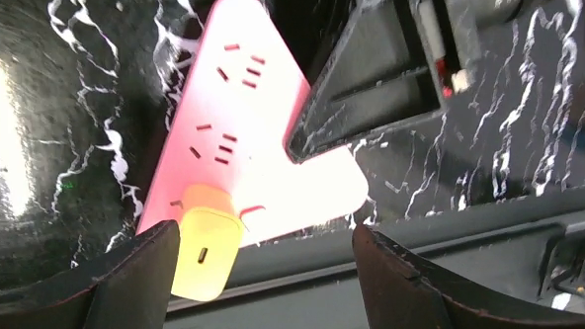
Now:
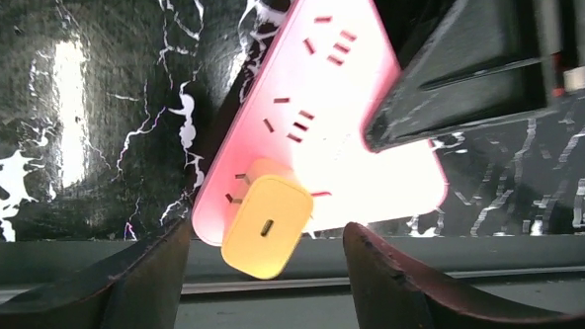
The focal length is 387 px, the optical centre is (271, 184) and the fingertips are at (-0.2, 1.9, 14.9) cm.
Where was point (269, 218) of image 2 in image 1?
[203, 246]
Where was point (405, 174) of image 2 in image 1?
[331, 179]
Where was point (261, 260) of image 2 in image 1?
[202, 285]
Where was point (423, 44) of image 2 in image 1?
[327, 61]
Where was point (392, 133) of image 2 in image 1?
[311, 145]
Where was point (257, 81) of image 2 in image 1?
[179, 110]
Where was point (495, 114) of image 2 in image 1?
[399, 117]
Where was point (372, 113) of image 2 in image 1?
[290, 128]
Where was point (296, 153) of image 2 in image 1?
[226, 174]
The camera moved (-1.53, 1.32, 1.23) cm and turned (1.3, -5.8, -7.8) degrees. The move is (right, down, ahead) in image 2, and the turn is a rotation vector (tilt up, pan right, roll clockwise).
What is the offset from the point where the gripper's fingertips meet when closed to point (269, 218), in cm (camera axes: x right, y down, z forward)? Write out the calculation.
Match in image 1: (203, 246)
Lens distortion: small
With the camera's turn undone = (203, 246) rotated by (-1.3, 5.8, 7.8) degrees = (234, 247)
Shift in x = 234 − 269 = -35 px
Pixels from centre = 234 − 271 = -37 px
Depth = (focal length × move right − pixels from centre × move ahead) / shift = (387 × (-1.53) − (-37) × 1.23) / (-35) = (-592.11 − (-45.51)) / (-35) = -546.6 / (-35) = 15.6 cm
Right of the camera = (x − centre x) × depth / focal length = (269 − 271) × 15.6 / 387 = -0.1 cm
Down from the camera = (y − centre y) × depth / focal length = (218 − 184) × 15.6 / 387 = 1.4 cm
Offset = (right, down, depth) − fingertips = (-0.1, 1.4, 15.6) − (-0.2, 1.9, 14.9) = (0.1, -0.5, 0.7) cm
Between the fingers? maybe
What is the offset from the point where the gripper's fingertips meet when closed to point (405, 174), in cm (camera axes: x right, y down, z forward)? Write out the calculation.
Match in image 1: (331, 179)
Lens distortion: small
With the camera's turn undone = (331, 179) rotated by (-1.3, 5.8, 7.8) degrees = (371, 199)
Shift in x = 371 − 405 = -34 px
Pixels from centre = 371 − 271 = 100 px
Depth = (focal length × move right − pixels from centre × move ahead) / shift = (387 × (-1.53) − 100 × 1.23) / (-34) = (-592.11 − 123) / (-34) = -715.11 / (-34) = 21.0 cm
Right of the camera = (x − centre x) × depth / focal length = (405 − 271) × 21.0 / 387 = 7.3 cm
Down from the camera = (y − centre y) × depth / focal length = (174 − 184) × 21.0 / 387 = -0.5 cm
Offset = (right, down, depth) − fingertips = (7.3, -0.5, 21.0) − (-0.2, 1.9, 14.9) = (7.5, -2.4, 6.1) cm
Between the fingers? no
